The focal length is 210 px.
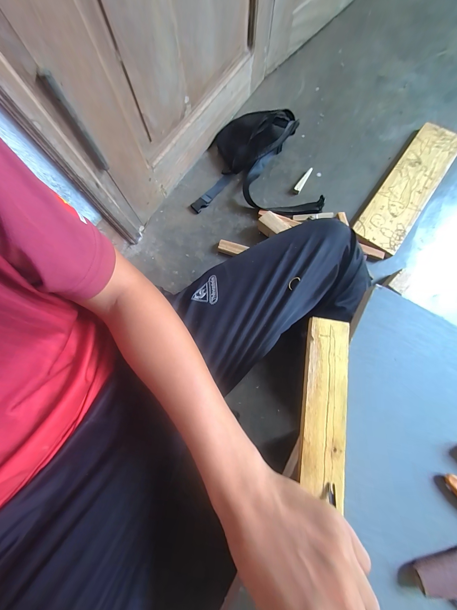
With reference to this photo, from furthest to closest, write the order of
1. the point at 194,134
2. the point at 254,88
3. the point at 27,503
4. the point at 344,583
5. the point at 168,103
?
the point at 254,88
the point at 194,134
the point at 168,103
the point at 27,503
the point at 344,583

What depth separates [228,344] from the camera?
1.021 ft

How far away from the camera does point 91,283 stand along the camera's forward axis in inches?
7.91

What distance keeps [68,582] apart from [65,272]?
286mm

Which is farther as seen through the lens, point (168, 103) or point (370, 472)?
point (168, 103)

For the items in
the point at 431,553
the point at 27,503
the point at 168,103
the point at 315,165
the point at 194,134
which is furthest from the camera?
the point at 315,165

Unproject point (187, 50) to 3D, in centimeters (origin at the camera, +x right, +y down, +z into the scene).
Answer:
(-7.8, -48.5, 41.0)

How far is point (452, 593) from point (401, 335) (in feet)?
0.73

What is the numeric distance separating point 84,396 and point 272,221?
472 millimetres

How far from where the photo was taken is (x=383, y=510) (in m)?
0.21

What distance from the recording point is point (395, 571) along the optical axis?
195 mm

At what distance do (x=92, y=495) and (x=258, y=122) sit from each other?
80.0 centimetres

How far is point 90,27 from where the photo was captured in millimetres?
275

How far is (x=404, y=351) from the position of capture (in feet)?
0.80

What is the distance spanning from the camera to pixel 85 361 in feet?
0.80

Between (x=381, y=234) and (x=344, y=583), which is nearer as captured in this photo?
(x=344, y=583)

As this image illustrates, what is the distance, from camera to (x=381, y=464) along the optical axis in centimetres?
22.0

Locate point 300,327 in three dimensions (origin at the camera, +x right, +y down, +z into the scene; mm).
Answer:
(132, 41, 392)

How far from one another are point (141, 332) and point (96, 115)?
34.2 cm

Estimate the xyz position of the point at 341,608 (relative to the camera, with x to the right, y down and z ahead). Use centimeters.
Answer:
(7.1, 19.2, 13.6)

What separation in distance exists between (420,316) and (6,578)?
51.3 cm

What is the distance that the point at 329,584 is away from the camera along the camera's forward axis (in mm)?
142

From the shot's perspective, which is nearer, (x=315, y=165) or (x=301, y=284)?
(x=301, y=284)
